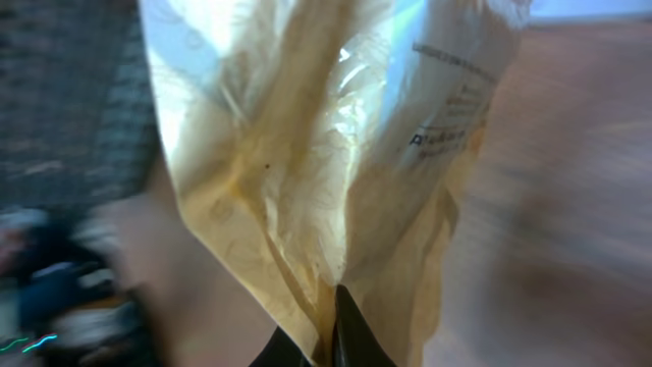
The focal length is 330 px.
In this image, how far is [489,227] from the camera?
0.227 meters

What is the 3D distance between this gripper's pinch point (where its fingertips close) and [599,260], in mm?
184

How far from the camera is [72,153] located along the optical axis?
19.41 inches

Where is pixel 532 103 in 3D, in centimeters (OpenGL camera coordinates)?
(14.0, 5.2, -21.9)

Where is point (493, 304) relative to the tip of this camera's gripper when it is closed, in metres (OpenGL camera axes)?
(0.114, -0.047, -0.125)

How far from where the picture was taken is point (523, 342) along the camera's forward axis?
0.207 meters

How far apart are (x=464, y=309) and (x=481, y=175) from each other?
95 mm

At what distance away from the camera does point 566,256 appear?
0.197m

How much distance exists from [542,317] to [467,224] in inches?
2.80

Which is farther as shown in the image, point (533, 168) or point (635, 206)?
point (533, 168)

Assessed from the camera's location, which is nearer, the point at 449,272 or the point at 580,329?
the point at 580,329

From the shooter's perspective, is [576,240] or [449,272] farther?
[449,272]

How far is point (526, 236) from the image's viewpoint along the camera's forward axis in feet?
0.697

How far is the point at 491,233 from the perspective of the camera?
0.226 metres

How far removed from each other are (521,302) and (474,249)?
4.2 cm

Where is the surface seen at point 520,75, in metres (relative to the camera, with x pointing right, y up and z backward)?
(0.136, 0.073, -0.226)

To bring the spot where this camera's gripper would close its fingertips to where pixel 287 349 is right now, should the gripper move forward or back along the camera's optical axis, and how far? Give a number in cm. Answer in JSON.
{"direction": "back", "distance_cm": 3.5}

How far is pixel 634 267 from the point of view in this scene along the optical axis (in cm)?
17.8

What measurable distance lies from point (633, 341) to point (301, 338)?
0.210 meters

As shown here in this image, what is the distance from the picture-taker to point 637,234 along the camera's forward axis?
17.9cm

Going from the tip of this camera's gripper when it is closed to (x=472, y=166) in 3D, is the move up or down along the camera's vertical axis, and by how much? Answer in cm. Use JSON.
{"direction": "up", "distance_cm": 4.6}

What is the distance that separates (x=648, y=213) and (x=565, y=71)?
0.313 feet

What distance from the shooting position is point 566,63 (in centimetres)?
20.9

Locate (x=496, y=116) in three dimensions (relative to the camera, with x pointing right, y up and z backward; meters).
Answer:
(0.123, 0.046, -0.234)

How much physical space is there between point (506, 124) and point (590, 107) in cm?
4.6
